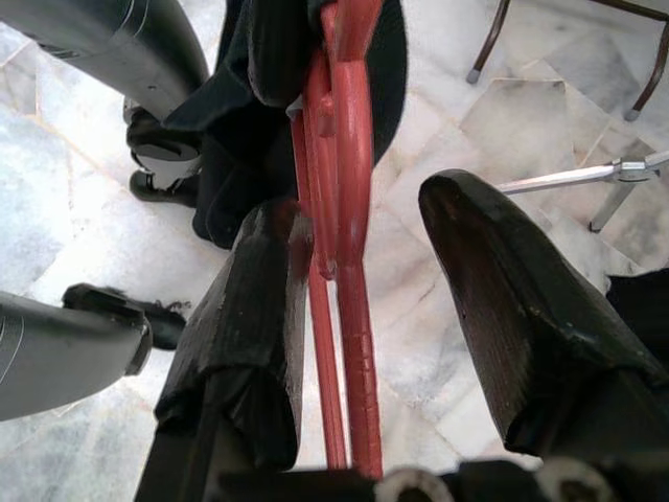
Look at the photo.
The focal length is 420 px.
**Question:** Find the distance between the spot at [587, 27] and the camera. (Unit: centimetres)
**Answer:** 108.1 cm

**Question:** Distance of the spot at [166, 264] from the lens? (Unit: centimetres)
**Answer:** 74.3 cm

**Question:** Please estimate how far the spot at [526, 138] lies from the spot at [166, 264]. (Unit: centimetres)
**Answer:** 84.8 cm

